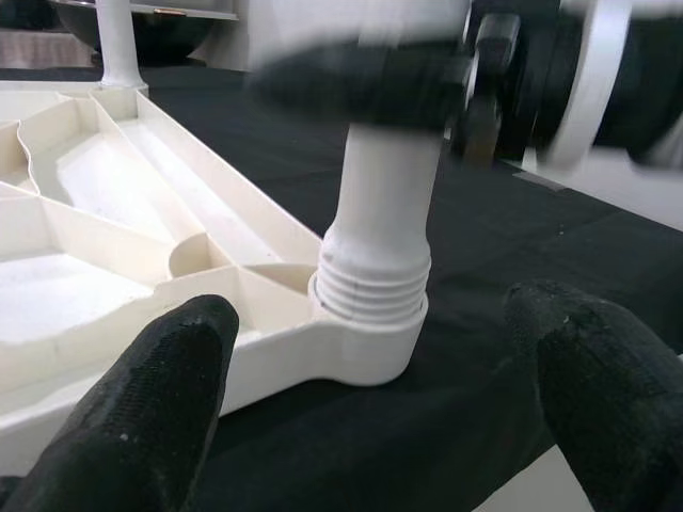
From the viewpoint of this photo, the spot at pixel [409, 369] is 243 millimeters away.
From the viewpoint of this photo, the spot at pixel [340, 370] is 221 millimeters away.
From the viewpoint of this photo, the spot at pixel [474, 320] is 291 millimeters away.
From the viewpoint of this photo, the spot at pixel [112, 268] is 266 millimeters away.
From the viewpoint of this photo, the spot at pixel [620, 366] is 67 millimeters away.
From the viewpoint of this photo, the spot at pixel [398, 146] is 162 millimeters away.
